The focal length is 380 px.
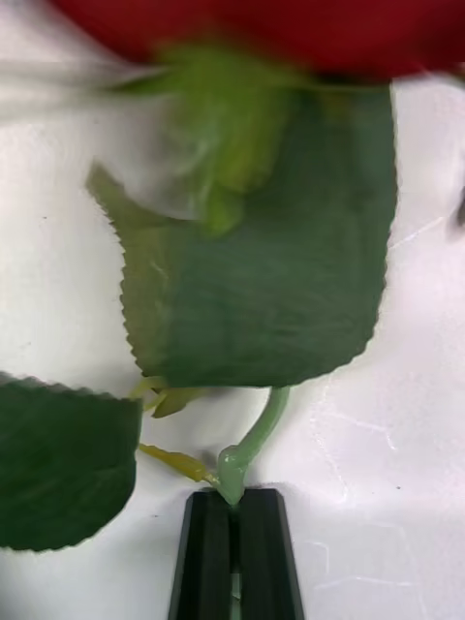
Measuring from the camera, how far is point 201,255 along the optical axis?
72 mm

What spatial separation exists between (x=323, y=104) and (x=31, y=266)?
0.233ft

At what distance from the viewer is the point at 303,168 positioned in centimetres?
7.4

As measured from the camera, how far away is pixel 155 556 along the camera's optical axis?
0.10m

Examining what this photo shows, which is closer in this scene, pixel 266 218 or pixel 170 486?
pixel 266 218

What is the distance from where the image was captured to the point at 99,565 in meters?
0.10

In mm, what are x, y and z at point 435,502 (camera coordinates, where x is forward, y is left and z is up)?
(101, -56, -52)

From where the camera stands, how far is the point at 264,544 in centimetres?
8.2

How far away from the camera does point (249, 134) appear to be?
0.235 ft

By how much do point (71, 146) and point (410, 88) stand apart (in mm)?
72

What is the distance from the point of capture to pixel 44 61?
0.08m

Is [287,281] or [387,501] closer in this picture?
[287,281]

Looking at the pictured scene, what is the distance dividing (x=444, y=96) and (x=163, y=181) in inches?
2.50

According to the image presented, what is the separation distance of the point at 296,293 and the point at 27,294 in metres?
0.06

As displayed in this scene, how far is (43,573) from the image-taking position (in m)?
0.10

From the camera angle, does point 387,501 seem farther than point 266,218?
Yes

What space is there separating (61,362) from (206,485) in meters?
0.05

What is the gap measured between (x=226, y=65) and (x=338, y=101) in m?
0.02

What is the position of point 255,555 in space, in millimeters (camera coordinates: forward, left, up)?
(80, -6, -52)

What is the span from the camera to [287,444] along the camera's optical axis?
96 mm

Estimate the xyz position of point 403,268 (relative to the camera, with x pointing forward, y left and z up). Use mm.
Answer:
(89, -41, 10)
